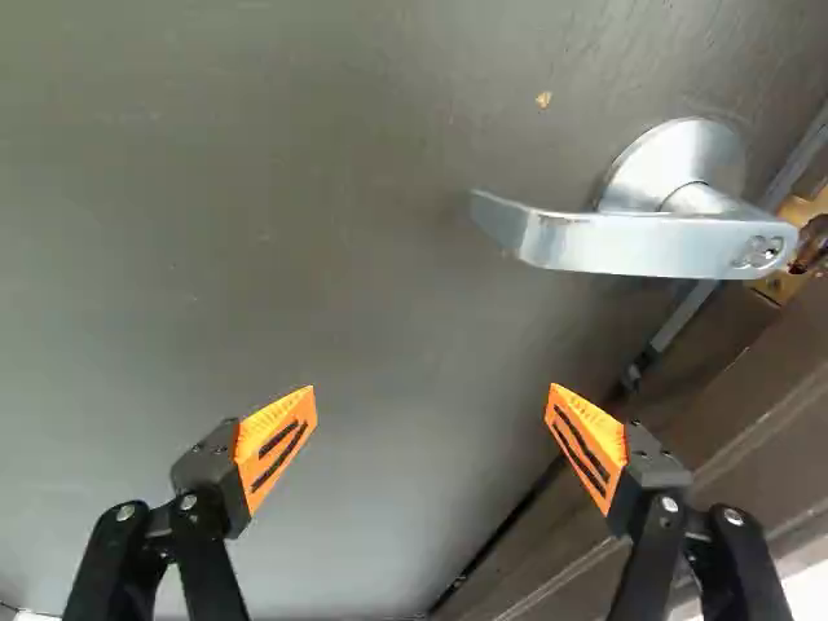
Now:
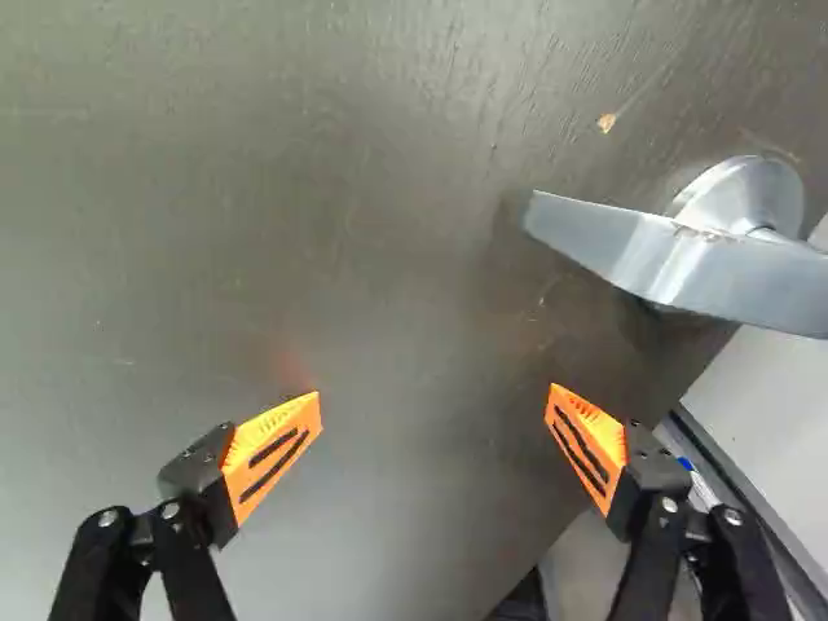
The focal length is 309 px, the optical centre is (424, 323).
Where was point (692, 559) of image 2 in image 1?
on the gripper
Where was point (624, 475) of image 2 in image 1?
on the gripper
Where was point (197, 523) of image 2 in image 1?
on the gripper
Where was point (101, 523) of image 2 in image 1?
on the gripper
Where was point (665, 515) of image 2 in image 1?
on the gripper
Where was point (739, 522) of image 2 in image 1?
on the gripper
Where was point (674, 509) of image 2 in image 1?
on the gripper
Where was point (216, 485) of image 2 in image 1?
on the gripper
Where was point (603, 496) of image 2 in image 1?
on the gripper
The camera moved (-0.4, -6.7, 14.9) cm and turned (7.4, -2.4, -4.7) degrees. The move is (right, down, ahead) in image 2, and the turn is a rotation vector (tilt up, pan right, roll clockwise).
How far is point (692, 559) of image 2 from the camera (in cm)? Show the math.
Same point in image 1: it moves with the camera, so can't triangulate
Depth by eye ≈ 10.3 cm
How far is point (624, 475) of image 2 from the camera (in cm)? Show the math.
Same point in image 1: it moves with the camera, so can't triangulate
Depth by eye ≈ 11.4 cm
